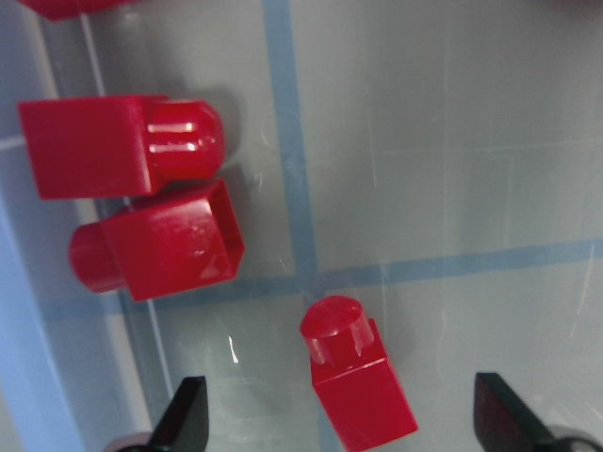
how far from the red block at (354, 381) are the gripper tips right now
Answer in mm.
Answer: 8 millimeters
